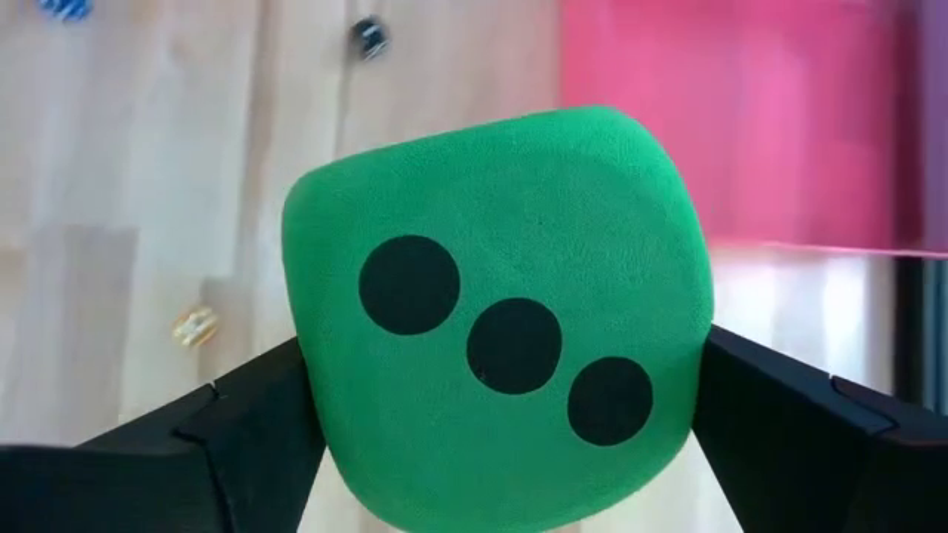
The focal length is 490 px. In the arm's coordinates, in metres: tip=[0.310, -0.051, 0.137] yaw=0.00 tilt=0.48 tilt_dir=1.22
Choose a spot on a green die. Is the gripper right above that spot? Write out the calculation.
Green die: at (498, 273)
Going straight down, the gripper lands at: (519, 346)
Offset right in the picture ≈ -0.011 m
Offset up in the picture ≈ 0.015 m
Picture right, in the arm's axes = (cos(yaw), sin(yaw)) = (cos(0.00), sin(0.00)) = (1.000, 0.000)
Picture up, in the arm's axes = (-sin(yaw), cos(yaw)) = (0.000, 1.000)
Move = offset right * picture right + offset up * picture up = -0.011 * (1.000, 0.000) + 0.015 * (0.000, 1.000) = (-0.011, 0.015) m
Goal = tip + move = (0.310, -0.051) + (-0.011, 0.015) = (0.299, -0.036) m
Length of the move = sqrt((-0.011)^2 + 0.015^2) = 0.019 m
Lined up (within 0.02 m)? 0.019 < 0.02, so yes
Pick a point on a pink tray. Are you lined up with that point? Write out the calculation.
Pink tray: at (762, 82)
Going straight down, the gripper lands at: (519, 346)
Offset right in the picture ≈ 0.202 m
Offset up in the picture ≈ 0.150 m
Picture right, in the arm's axes = (cos(yaw), sin(yaw)) = (cos(0.00), sin(0.00)) = (1.000, 0.000)
Picture up, in the arm's axes = (-sin(yaw), cos(yaw)) = (0.000, 1.000)
Move = offset right * picture right + offset up * picture up = 0.202 * (1.000, 0.000) + 0.150 * (0.000, 1.000) = (0.202, 0.150) m
Goal = tip + move = (0.310, -0.051) + (0.202, 0.150) = (0.512, 0.099) m
Length of the move = sqrt(0.202^2 + 0.150^2) = 0.252 m
Lined up (within 0.02 m)? 0.252 >= 0.02, so no
